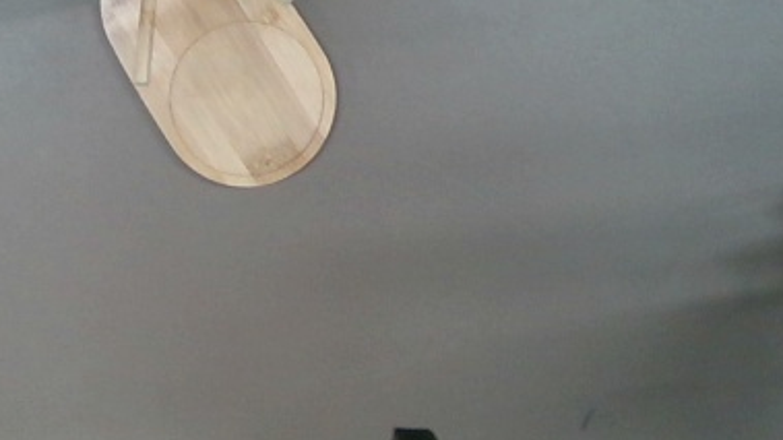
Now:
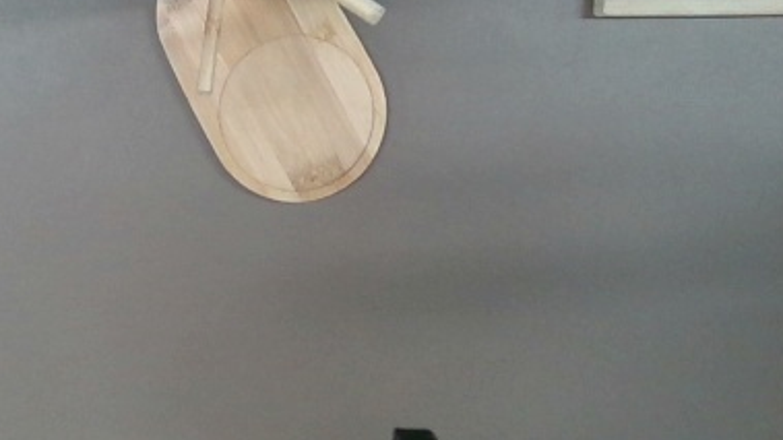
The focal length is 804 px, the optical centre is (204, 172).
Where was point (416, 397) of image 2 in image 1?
[385, 373]
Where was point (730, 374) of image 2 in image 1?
[696, 329]
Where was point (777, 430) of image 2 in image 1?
[746, 381]
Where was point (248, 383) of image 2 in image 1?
[219, 368]
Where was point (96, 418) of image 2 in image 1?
[71, 413]
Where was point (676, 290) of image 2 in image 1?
[637, 249]
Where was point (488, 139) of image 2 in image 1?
[440, 111]
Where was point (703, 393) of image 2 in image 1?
[670, 349]
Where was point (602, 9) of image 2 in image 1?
out of view
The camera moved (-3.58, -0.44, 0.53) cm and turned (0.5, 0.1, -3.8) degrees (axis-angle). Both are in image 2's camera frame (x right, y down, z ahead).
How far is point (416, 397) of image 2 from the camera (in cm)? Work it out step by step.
In image 1: (385, 373)
Lens distortion: small
Corrected for the turn = (385, 373) rotated by (-0.5, -0.1, 3.8) degrees = (370, 392)
Parallax in x = 370 − 416 = -46 px
Pixels from centre = 370 − 204 = 166 px
Depth = (focal length × move right − pixels from centre × move ahead) ÷ parallax = (804 × (-3.58) − 166 × 0.53) ÷ (-46) = (-2878.32 − 87.98) ÷ (-46) = -2966.3 ÷ (-46) = 64.5 cm
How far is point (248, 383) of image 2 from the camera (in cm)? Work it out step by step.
In image 1: (219, 368)
Lens distortion: small
Corrected for the turn = (219, 368) rotated by (-0.5, -0.1, 3.8) degrees = (204, 376)
Parallax in x = 204 − 248 = -44 px
Pixels from centre = 204 − 204 = 0 px
Depth = (focal length × move right − pixels from centre × move ahead) ÷ parallax = (804 × (-3.58) − 0 × 0.53) ÷ (-44) = (-2878.32 − 0) ÷ (-44) = -2878.32 ÷ (-44) = 65.4 cm
